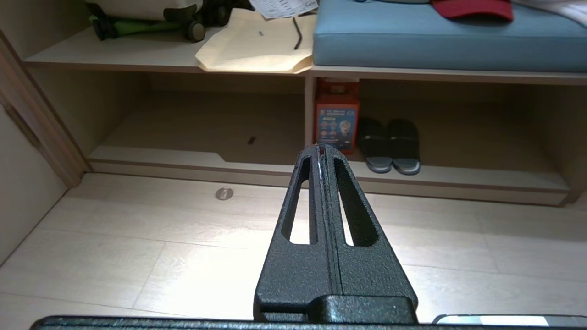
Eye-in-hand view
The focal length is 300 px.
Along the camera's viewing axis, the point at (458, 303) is 72.8 cm out.
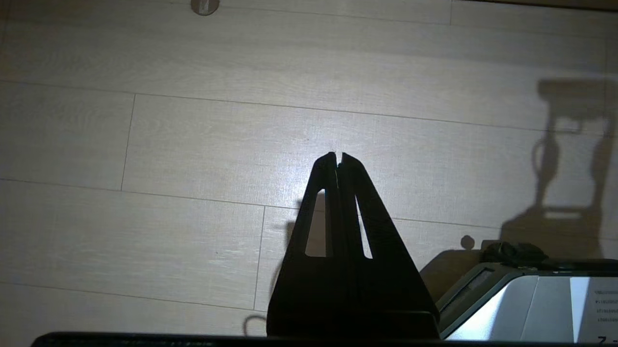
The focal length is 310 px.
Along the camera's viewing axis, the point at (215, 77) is 62.7 cm out.
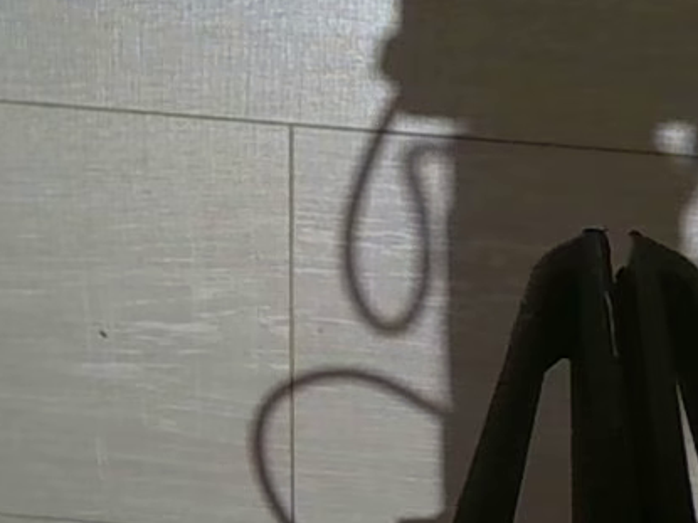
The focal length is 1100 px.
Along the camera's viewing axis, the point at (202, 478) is 50.8 cm out.
